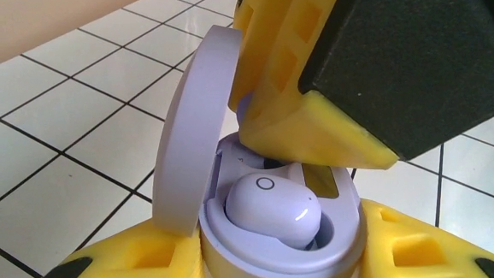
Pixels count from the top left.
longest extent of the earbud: 0.8 in
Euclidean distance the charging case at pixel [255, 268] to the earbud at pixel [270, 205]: 0.5 in
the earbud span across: 0.5 in
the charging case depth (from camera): 2.5 in
